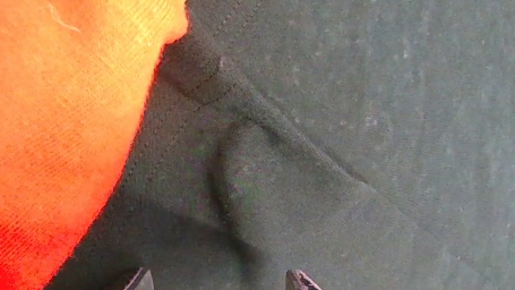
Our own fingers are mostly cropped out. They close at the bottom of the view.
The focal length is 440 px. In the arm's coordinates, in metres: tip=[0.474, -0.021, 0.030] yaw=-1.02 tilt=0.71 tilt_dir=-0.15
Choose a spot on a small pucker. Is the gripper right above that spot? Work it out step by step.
Small pucker: pixel (237, 162)
Where the gripper would land: (197, 260)
Error right in the image ≈ 0.016 m
Error up in the image ≈ 0.035 m
Image right, in the arm's axes = (cos(yaw), sin(yaw)) = (cos(-1.02), sin(-1.02)) = (0.523, -0.852)
Image up, in the arm's axes = (-sin(yaw), cos(yaw)) = (0.852, 0.523)
Move = error right · image right + error up · image up = 0.016 · (0.523, -0.852) + 0.035 · (0.852, 0.523) = (0.038, 0.005) m
Goal = tip + move = (0.474, -0.021) + (0.038, 0.005) = (0.512, -0.016) m
Length of the move = √(0.038² + 0.005²) = 0.038 m
Lined up (within 0.02 m)? 0.038 ≥ 0.02, so no
